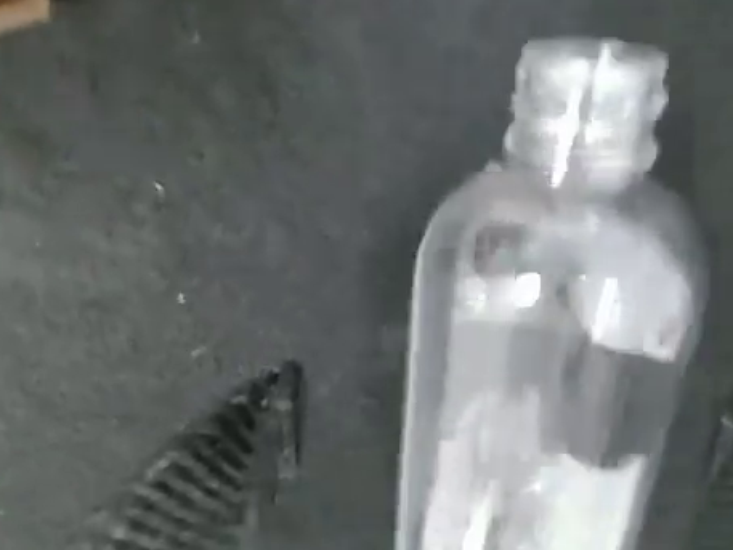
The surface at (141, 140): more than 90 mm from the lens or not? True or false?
true
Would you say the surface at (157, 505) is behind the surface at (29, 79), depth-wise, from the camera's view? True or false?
false
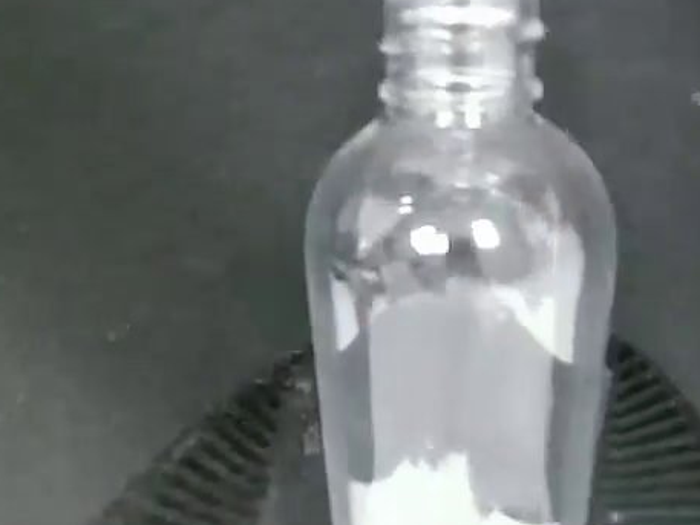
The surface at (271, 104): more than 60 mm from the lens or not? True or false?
true
